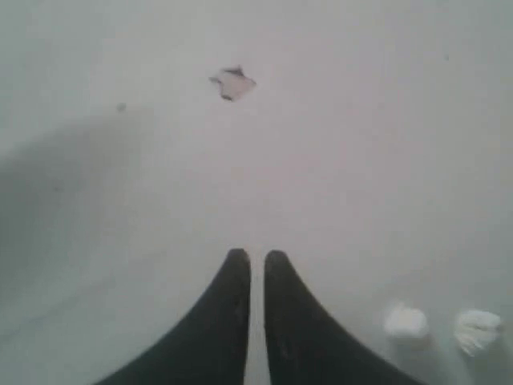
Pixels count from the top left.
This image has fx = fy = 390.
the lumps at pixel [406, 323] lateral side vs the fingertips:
right
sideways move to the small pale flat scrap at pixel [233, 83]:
1.1 cm to the left
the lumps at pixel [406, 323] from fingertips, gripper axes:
7.9 cm to the right, then 7.2 cm down, then 6.4 cm forward
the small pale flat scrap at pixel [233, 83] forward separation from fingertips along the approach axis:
14.1 cm
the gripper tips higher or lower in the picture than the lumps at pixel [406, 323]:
higher
